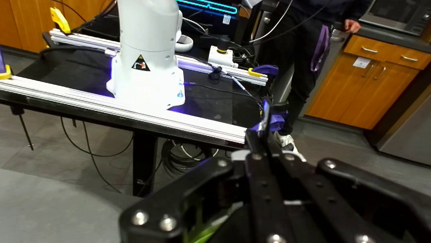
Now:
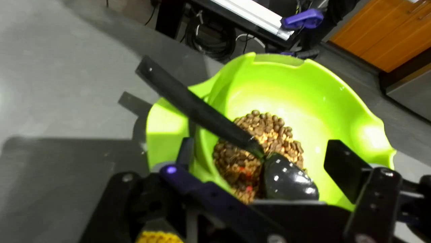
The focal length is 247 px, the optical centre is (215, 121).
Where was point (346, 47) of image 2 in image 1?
[323, 117]
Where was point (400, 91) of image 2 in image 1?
[390, 144]
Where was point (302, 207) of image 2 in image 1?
on the gripper
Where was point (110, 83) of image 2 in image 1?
out of view
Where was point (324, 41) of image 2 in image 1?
[301, 116]
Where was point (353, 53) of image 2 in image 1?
[331, 120]
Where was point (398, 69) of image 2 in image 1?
[378, 124]
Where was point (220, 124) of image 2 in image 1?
out of view
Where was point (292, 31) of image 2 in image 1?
hidden
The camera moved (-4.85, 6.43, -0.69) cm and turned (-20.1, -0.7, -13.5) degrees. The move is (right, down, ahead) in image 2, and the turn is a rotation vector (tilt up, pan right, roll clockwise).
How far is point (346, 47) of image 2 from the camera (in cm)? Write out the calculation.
In image 1: (323, 117)
Lens distortion: small
With the camera's turn undone = (323, 117) rotated by (20.1, 0.7, 13.5) degrees = (341, 55)
Disparity in y = 55 - 47 = 8 px, too small to triangulate
Depth: about 216.7 cm
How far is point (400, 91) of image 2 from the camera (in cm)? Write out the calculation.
In image 1: (390, 144)
Lens distortion: small
With the camera's turn undone = (390, 144) rotated by (20.1, 0.7, 13.5) degrees = (394, 98)
Disparity in y = 98 - 91 = 7 px, too small to triangulate
Depth: about 216.6 cm
